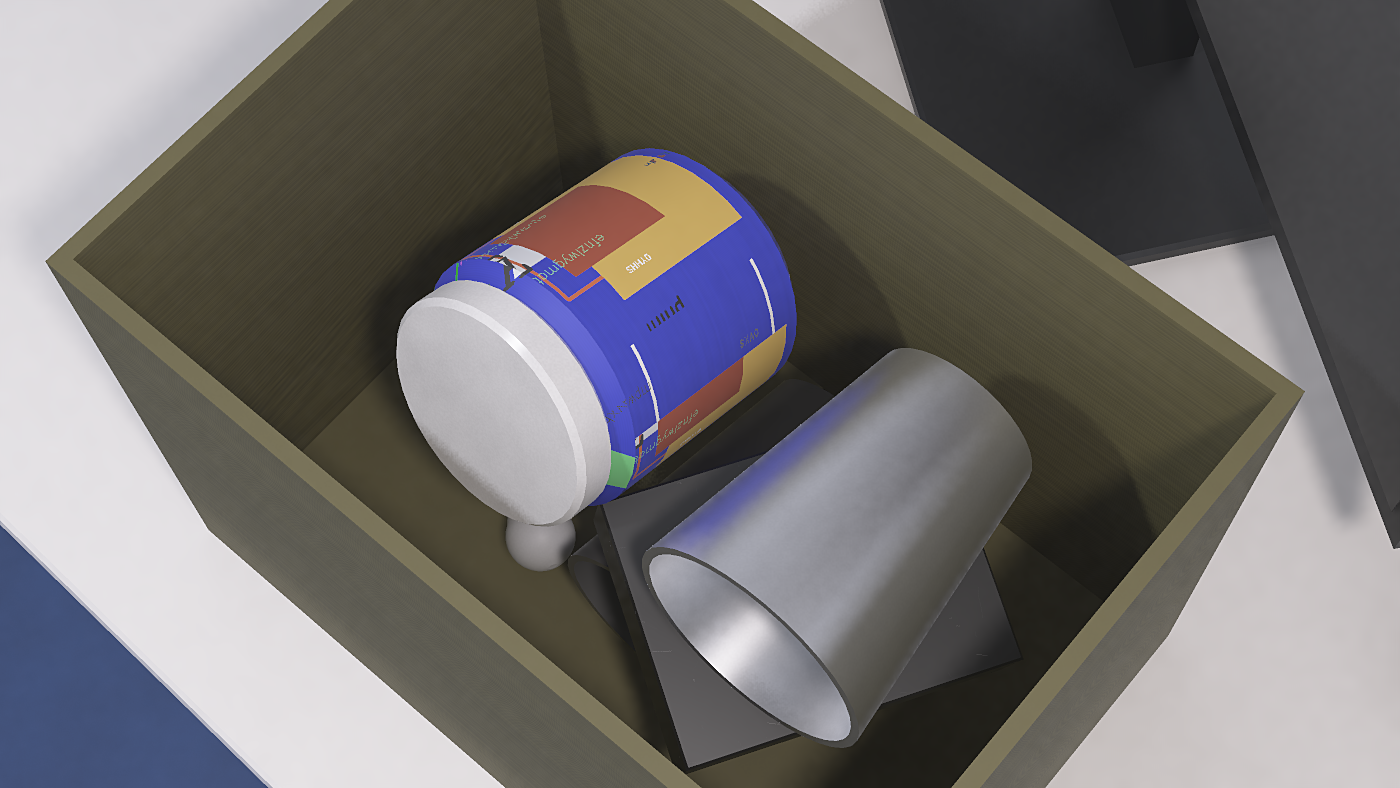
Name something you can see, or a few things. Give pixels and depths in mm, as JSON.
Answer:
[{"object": "jar", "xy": [597, 336], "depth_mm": 667}]

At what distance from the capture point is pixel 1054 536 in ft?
2.686

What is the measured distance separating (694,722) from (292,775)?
0.188 metres

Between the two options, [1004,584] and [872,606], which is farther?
[1004,584]

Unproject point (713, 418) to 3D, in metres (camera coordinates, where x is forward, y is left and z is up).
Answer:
(0.718, -0.004, -0.008)

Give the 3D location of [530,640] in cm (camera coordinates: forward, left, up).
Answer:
(83.0, 6.2, -9.1)

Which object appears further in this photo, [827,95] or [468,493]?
[468,493]

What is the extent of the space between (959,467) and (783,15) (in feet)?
1.099

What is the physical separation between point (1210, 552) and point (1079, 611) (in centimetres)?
10.7

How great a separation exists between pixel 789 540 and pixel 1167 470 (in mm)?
144

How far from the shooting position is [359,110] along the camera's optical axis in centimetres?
73.3

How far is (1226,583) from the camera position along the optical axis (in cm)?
83.8

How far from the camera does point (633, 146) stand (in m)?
0.821

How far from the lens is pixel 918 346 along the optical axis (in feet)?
2.548

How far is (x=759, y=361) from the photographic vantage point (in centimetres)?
71.7

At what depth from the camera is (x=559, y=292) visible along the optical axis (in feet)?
2.196

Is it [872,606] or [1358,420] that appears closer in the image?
[872,606]

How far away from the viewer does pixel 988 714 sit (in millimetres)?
816
